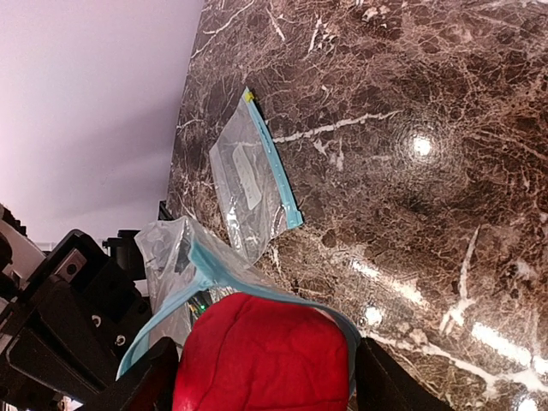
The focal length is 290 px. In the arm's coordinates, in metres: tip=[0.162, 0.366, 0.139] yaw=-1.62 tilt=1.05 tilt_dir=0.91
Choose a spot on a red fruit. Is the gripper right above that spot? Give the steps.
Red fruit: at (257, 343)
Spot straight below the gripper: (267, 354)
Offset right in the picture ≈ 0.010 m (measured in the arm's xy plane; from this camera angle, the point appears left of the landing spot)
Offset up in the picture ≈ 0.012 m
Picture right, in the arm's axes = (cos(yaw), sin(yaw)) = (cos(-1.62), sin(-1.62)) = (-0.049, -0.999)
Picture up, in the arm's axes = (-sin(yaw), cos(yaw)) = (0.999, -0.049)
Move = offset right × picture right + offset up × picture up = 0.010 × (-0.049, -0.999) + 0.012 × (0.999, -0.049) = (0.011, -0.011) m
Goal = tip + move = (0.162, 0.366) + (0.011, -0.011) = (0.173, 0.355) m
Length of the move = √(0.011² + (-0.011)²) = 0.016 m
Lined up (within 0.02 m)? 0.016 < 0.02, so yes
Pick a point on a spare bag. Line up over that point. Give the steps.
Spare bag: at (248, 184)
Spot straight below the gripper: (267, 354)
Offset right in the picture ≈ -0.218 m
Offset up in the picture ≈ 0.097 m
Picture right, in the arm's axes = (cos(yaw), sin(yaw)) = (cos(-1.62), sin(-1.62)) = (-0.049, -0.999)
Picture up, in the arm's axes = (-sin(yaw), cos(yaw)) = (0.999, -0.049)
Move = offset right × picture right + offset up × picture up = -0.218 × (-0.049, -0.999) + 0.097 × (0.999, -0.049) = (0.108, 0.213) m
Goal = tip + move = (0.162, 0.366) + (0.108, 0.213) = (0.270, 0.579) m
Length of the move = √(0.108² + 0.213²) = 0.239 m
Lined up before the move (within 0.02 m)? 0.239 ≥ 0.02, so no
